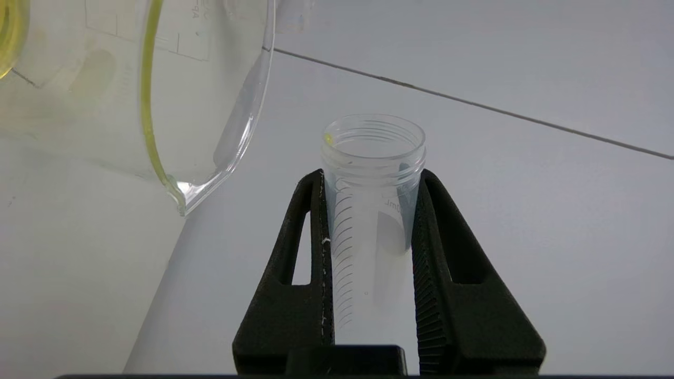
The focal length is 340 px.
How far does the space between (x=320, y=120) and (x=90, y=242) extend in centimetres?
26.1

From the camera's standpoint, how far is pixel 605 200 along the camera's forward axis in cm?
39.8

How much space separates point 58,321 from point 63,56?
157mm

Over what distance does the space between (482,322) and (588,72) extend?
0.497m

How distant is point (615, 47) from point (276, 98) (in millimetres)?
466

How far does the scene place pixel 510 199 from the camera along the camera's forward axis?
1.281 feet

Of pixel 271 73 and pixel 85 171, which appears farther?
pixel 271 73

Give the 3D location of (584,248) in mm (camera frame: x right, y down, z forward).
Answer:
(273, 60, 379)

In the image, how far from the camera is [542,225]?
15.11 inches

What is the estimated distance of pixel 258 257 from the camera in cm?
35.7

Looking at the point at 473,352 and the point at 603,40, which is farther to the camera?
the point at 603,40

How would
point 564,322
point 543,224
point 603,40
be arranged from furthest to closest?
1. point 603,40
2. point 543,224
3. point 564,322

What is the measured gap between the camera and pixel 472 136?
0.411m

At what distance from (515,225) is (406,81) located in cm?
21.4

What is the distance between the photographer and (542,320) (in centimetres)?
35.3

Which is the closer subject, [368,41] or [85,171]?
[85,171]

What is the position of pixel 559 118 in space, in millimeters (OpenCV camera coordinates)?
(275, -95, 426)

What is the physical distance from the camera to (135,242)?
0.268 meters

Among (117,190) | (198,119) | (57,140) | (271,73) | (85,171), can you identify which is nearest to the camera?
(57,140)

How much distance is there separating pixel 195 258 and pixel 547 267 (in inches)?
14.79

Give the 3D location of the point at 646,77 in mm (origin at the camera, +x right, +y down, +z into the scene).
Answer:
(411, -157, 456)

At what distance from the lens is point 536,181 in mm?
399

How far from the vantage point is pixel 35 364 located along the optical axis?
0.657ft
